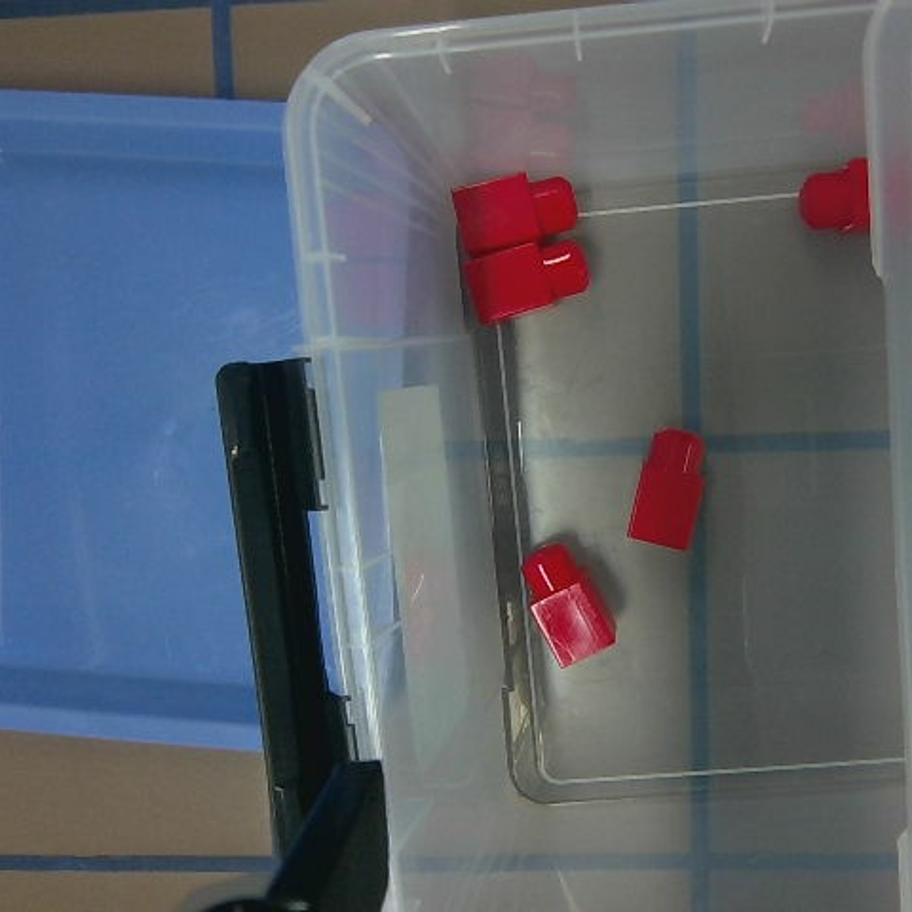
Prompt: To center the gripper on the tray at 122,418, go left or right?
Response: left

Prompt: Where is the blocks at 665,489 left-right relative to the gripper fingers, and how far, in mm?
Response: right 27 millimetres

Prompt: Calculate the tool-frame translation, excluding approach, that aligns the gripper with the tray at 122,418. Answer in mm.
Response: left 263 millimetres, up 43 millimetres

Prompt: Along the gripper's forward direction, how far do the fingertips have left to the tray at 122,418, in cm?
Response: 32.2 centimetres

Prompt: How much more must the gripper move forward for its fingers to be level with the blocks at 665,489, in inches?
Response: 10.7 inches

